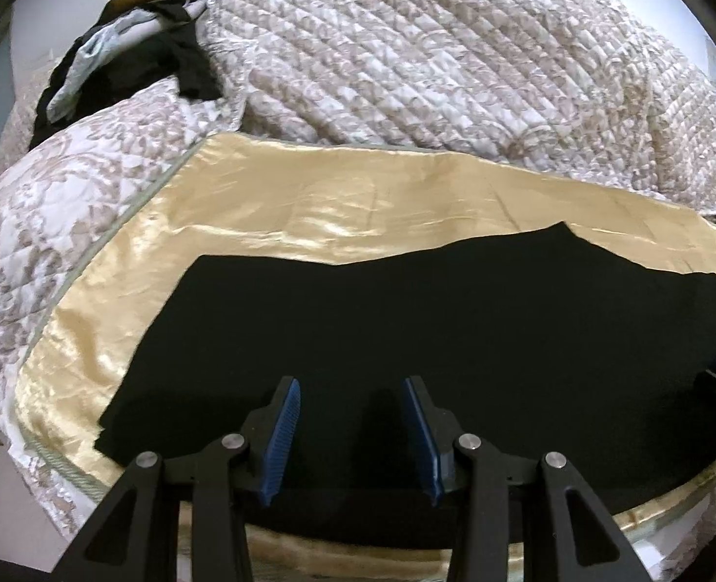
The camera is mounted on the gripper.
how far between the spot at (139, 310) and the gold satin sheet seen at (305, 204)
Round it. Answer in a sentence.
I get 0.19 m.
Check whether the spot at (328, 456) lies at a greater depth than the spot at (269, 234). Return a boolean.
False
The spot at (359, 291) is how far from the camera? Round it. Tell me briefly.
Estimated at 0.19 m.
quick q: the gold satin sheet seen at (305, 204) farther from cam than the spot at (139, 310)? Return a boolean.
True
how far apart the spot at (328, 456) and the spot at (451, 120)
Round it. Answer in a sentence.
My estimate is 0.48 m.
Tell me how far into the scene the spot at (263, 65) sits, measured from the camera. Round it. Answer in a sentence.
Its depth is about 0.37 m.
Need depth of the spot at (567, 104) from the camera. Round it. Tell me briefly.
Somewhere near 0.34 m.
